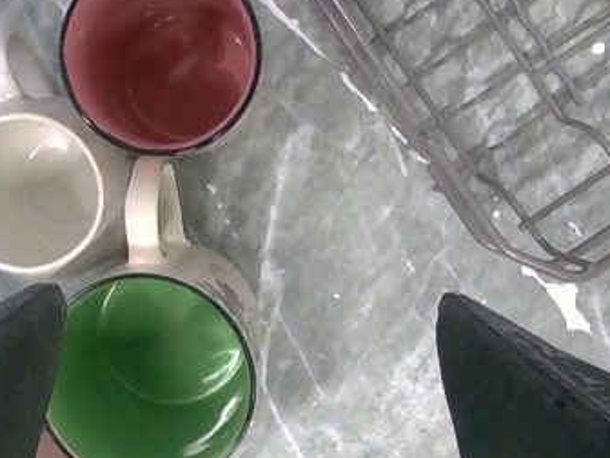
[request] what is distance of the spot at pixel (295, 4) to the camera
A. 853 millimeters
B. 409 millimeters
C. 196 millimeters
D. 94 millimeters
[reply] B. 409 millimeters
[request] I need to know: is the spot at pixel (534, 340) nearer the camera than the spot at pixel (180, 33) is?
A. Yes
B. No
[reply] A. Yes
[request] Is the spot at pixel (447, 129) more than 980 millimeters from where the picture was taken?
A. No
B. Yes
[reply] A. No
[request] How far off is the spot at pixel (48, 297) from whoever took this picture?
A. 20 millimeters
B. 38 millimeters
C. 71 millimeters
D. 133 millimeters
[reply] D. 133 millimeters
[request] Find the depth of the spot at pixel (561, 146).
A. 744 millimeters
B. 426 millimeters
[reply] B. 426 millimeters
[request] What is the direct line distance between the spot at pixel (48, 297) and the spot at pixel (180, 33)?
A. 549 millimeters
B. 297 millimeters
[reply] B. 297 millimeters
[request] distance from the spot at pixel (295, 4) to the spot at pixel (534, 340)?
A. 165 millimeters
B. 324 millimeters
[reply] B. 324 millimeters
